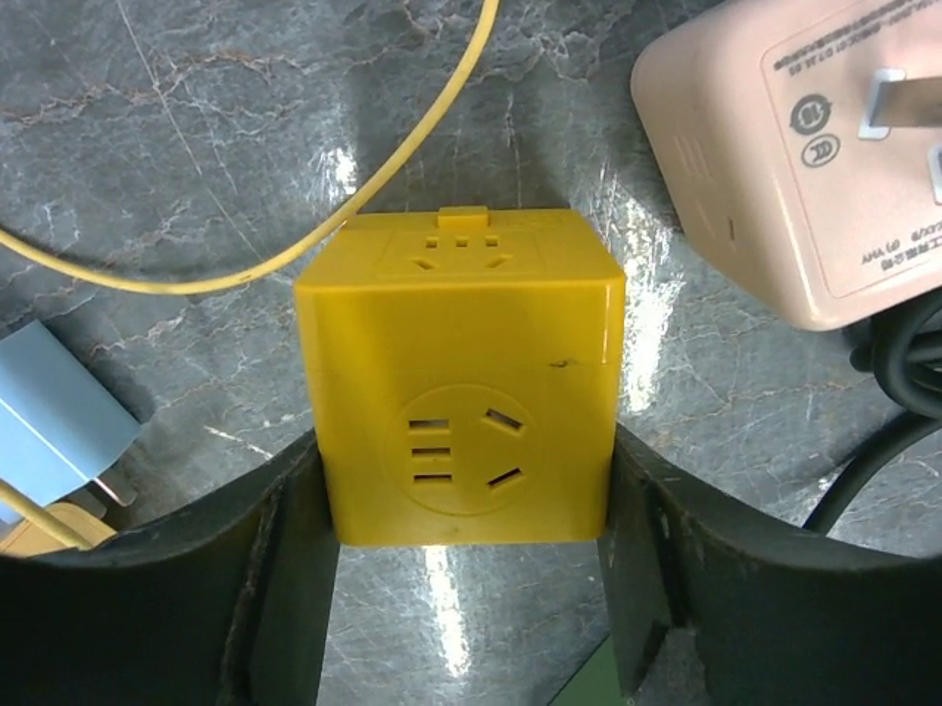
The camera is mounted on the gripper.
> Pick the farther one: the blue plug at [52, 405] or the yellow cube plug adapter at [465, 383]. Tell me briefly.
It would be the blue plug.
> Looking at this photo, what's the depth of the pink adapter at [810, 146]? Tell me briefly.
0.087 m.
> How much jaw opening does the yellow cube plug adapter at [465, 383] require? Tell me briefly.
About 0.057 m across.
